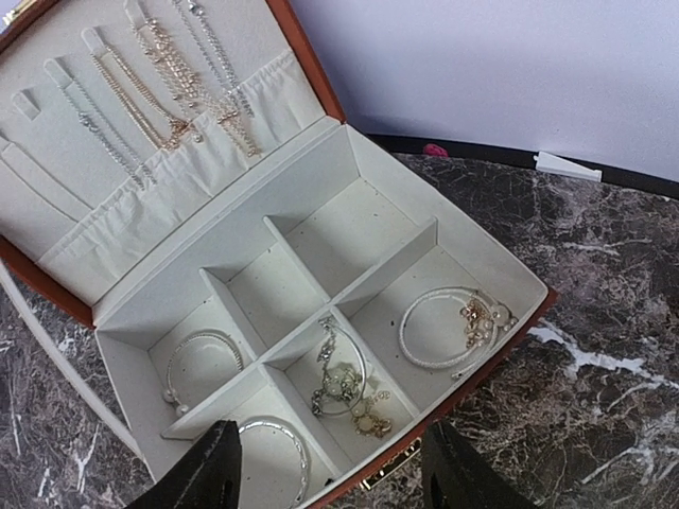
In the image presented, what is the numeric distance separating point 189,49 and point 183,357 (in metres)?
0.210

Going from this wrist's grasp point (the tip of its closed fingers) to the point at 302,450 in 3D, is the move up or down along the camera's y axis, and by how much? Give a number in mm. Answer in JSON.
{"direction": "down", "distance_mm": 67}

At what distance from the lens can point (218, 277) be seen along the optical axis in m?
0.256

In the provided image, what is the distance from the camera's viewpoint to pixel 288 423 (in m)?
0.210

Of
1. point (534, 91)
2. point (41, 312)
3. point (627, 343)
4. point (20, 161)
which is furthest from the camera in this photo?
point (41, 312)

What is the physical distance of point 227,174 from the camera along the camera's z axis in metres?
0.230

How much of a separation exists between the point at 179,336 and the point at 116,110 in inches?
6.59

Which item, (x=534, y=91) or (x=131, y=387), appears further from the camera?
(x=534, y=91)

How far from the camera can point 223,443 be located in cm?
8.3

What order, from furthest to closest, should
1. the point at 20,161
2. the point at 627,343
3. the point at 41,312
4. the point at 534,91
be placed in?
1. the point at 41,312
2. the point at 534,91
3. the point at 627,343
4. the point at 20,161

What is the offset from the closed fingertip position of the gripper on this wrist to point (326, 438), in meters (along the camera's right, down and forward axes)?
(-0.002, 0.052, 0.096)

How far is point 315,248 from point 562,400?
0.651 ft

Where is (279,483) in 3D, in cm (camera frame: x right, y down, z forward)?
(-3.2, 14.3, 19.7)

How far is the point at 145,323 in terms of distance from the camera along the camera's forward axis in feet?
0.777

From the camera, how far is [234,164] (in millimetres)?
229

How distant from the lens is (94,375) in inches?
10.41

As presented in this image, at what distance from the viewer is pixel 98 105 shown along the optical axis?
0.165 meters

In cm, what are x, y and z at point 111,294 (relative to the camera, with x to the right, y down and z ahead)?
(-15.2, 2.7, 22.2)

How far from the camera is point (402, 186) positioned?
22.6cm

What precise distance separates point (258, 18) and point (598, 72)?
23.4 cm

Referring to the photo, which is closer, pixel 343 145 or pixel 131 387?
pixel 131 387

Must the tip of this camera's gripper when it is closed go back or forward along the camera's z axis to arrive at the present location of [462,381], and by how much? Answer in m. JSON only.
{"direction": "forward", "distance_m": 0.054}

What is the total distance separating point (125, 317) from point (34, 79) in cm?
16.2

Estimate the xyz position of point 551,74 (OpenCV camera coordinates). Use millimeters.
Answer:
(159, -130, 205)

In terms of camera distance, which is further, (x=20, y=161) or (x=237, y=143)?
(x=237, y=143)

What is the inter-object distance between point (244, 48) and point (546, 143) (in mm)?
253

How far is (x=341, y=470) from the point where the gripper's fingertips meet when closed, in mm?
92
